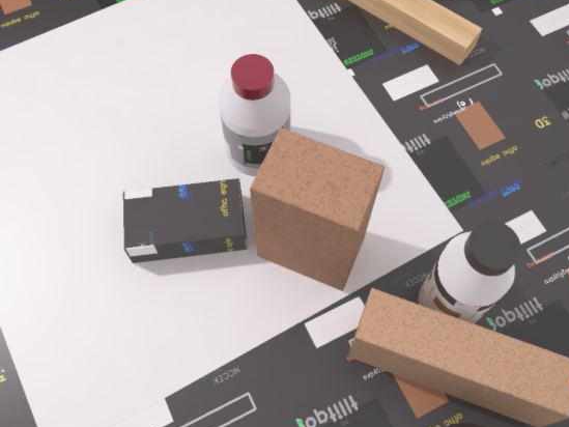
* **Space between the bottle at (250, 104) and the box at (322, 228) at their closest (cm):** 2.9 centimeters
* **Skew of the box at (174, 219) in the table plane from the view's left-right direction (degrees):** 7 deg
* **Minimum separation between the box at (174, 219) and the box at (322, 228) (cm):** 0.9 centimeters
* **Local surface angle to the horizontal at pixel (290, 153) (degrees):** 0 deg
